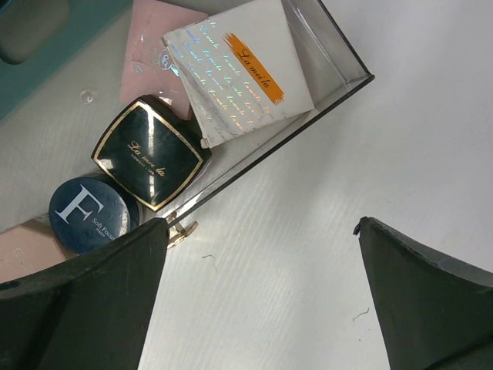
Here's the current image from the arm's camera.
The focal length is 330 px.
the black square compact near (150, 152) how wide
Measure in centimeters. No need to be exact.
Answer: 7 cm
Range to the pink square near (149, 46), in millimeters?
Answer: 227 mm
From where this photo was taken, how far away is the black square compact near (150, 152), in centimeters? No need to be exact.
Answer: 23 cm
